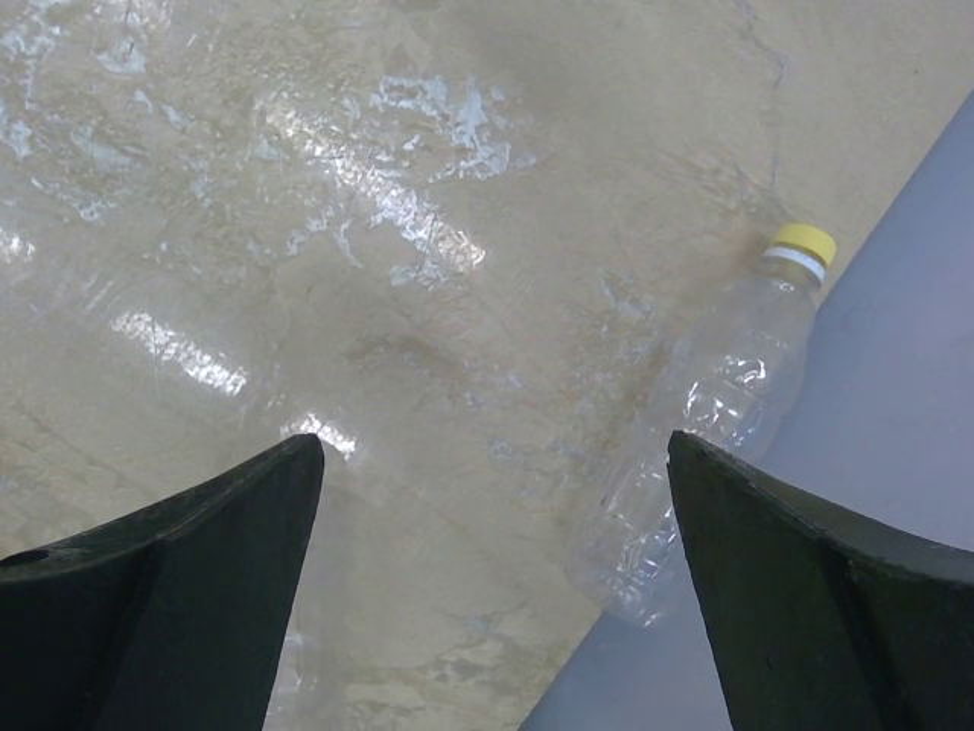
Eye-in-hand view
Which way should the bottle at 728,384 slide to get farther from the centre of the photo, left or right? Return JSON.
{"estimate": "right"}
Printing this photo line by line beginning at the top, would the bottle at 728,384 start printing later than the yellow cap at 802,236? Return JSON.
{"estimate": "yes"}
To back off from the bottle at 728,384, should the gripper head right or left in the camera's view? Return JSON.
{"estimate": "left"}
